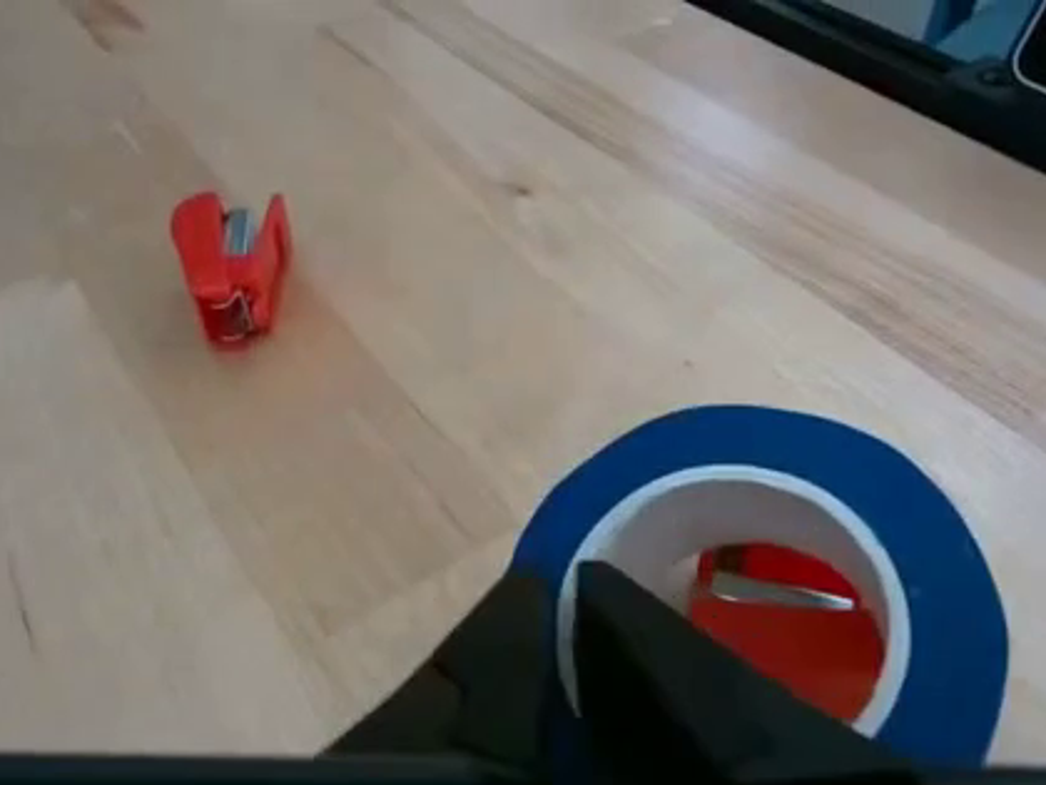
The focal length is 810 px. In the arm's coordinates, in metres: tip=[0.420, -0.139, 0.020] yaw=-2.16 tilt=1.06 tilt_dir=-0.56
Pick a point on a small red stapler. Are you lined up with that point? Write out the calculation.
Small red stapler: pixel (773, 614)
Where the gripper would land if lowered vertically: (550, 692)
Error right in the image ≈ 0.032 m
Error up in the image ≈ 0.001 m
Image right, in the arm's axes = (cos(yaw), sin(yaw)) = (cos(-2.16), sin(-2.16)) = (-0.556, -0.831)
Image up, in the arm's axes = (-sin(yaw), cos(yaw)) = (0.831, -0.556)
Move = error right × image right + error up × image up = 0.032 × (-0.556, -0.831) + 0.001 × (0.831, -0.556) = (-0.017, -0.027) m
Goal = tip + move = (0.420, -0.139) + (-0.017, -0.027) = (0.403, -0.166) m
Length of the move = √((-0.017)² + (-0.027)²) = 0.032 m
Lined up (within 0.02 m)? 0.032 ≥ 0.02, so no
